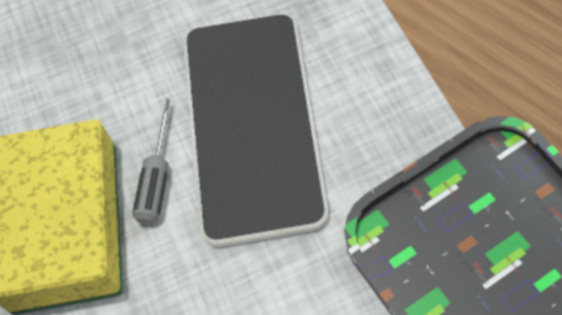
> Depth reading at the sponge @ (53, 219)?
From the lens, the sponge @ (53, 219) is about 48.5 centimetres away.
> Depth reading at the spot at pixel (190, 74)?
From the lens, the spot at pixel (190, 74) is about 55.2 centimetres away.
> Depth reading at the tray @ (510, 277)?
From the lens, the tray @ (510, 277) is about 47.1 centimetres away.
